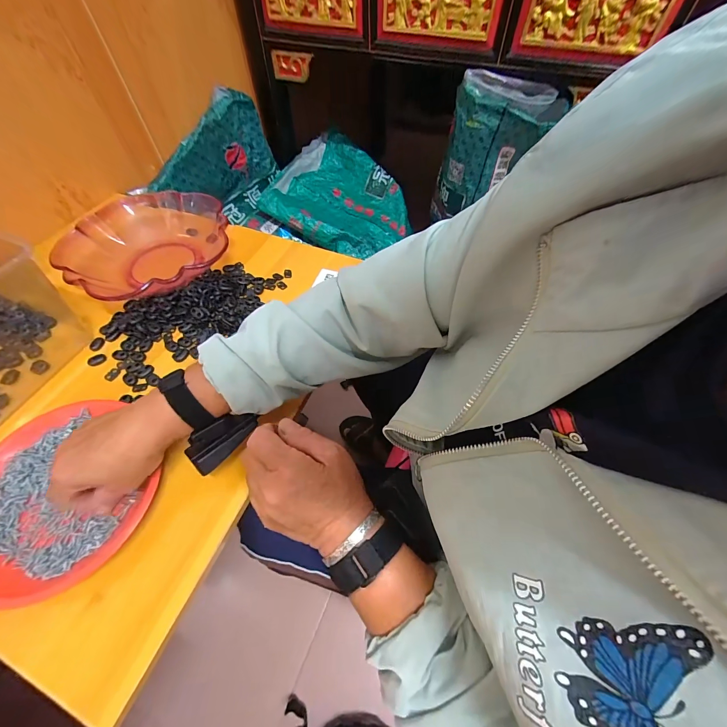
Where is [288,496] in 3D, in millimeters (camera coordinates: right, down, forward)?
(-56, 99, 243)

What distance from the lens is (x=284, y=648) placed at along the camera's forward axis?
26.17 inches

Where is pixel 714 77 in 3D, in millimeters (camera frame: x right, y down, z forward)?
(141, -114, 130)

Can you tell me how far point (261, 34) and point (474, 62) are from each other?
0.503 m

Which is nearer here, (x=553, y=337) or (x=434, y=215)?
(x=553, y=337)

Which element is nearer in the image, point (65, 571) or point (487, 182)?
point (65, 571)

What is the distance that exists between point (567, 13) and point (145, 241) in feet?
2.774

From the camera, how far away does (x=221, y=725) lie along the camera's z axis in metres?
0.604

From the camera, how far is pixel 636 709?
114mm

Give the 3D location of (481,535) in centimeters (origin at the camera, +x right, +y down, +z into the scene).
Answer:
(6.7, 9.8, 18.5)

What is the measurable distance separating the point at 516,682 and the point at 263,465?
0.630ft

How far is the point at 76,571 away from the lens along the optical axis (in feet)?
0.981

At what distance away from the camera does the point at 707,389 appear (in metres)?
0.139

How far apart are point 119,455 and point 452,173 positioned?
0.873 metres

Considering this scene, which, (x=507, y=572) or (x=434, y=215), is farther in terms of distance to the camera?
(x=434, y=215)

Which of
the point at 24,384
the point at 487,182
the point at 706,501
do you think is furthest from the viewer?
the point at 487,182

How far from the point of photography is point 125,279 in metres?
0.521

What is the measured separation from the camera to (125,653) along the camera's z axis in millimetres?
283

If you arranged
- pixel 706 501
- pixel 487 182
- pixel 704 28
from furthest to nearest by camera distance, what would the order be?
pixel 487 182 → pixel 704 28 → pixel 706 501

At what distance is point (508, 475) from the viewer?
194 millimetres

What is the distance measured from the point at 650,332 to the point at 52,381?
23.77 inches

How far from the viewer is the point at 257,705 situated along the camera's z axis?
62.1 cm

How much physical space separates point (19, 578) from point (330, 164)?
45.63 inches
